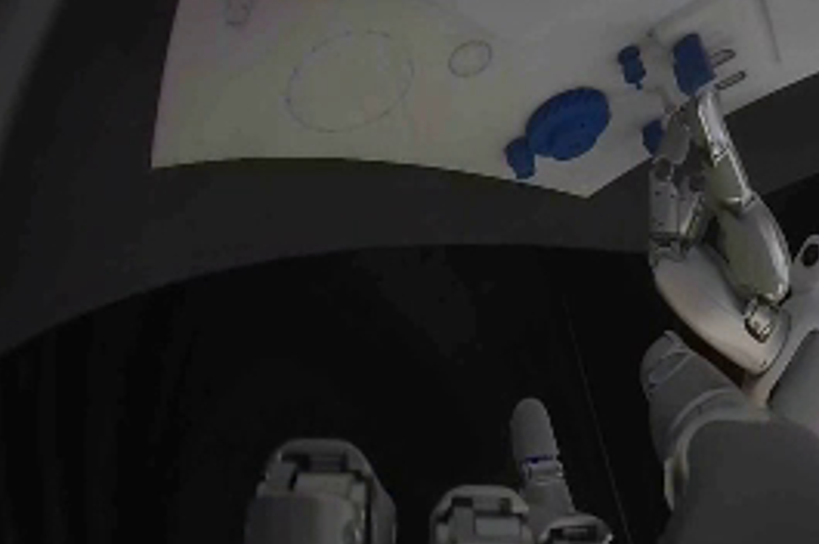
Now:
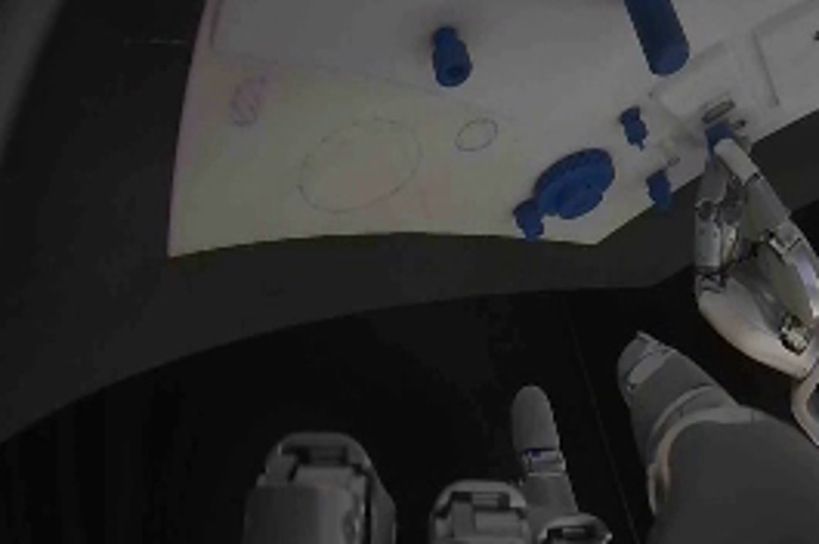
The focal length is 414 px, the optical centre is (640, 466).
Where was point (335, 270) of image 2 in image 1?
[320, 198]
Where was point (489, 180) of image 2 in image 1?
[482, 111]
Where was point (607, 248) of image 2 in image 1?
[599, 203]
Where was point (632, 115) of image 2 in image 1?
[630, 54]
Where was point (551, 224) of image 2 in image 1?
[543, 165]
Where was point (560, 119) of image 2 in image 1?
[558, 50]
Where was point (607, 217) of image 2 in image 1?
[600, 167]
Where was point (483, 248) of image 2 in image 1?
[472, 188]
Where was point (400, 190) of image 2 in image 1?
[390, 112]
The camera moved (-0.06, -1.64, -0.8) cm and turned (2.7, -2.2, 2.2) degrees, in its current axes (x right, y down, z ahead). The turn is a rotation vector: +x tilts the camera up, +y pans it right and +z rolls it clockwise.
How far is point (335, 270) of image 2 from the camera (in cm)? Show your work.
Match in image 1: (320, 198)
Lens distortion: too large to triangulate
Depth by eye: about 22.3 cm
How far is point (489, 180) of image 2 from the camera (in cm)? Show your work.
Match in image 1: (482, 111)
Lens distortion: too large to triangulate
Depth by eye: about 22.9 cm
